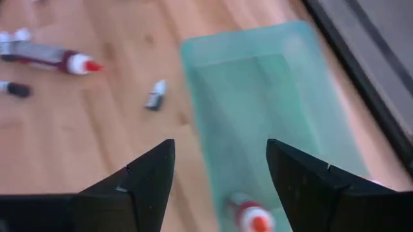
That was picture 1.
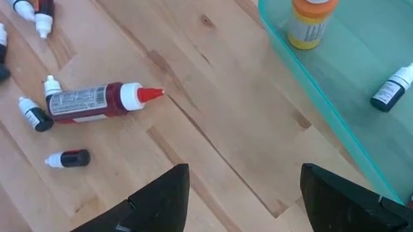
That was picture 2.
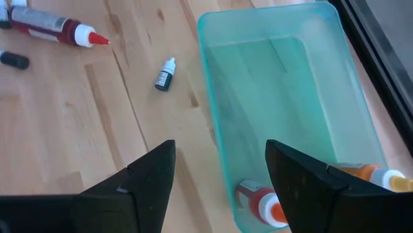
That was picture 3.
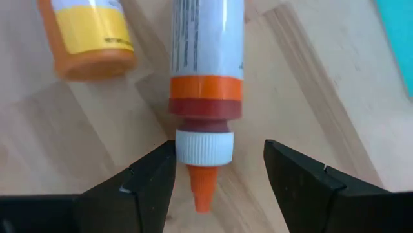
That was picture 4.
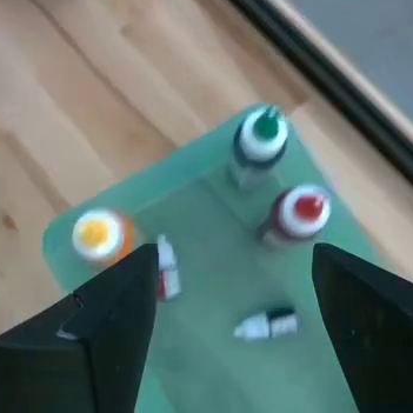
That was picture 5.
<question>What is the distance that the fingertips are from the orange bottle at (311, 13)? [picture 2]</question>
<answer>0.149 m</answer>
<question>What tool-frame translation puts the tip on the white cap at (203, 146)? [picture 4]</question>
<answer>0.012 m to the left / 0.011 m up / 0.015 m back</answer>
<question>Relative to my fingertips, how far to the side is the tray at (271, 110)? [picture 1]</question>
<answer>0.092 m to the right</answer>
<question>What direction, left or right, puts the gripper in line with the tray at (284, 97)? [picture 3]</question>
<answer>right</answer>
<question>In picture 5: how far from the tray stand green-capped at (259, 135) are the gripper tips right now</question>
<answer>0.137 m</answer>
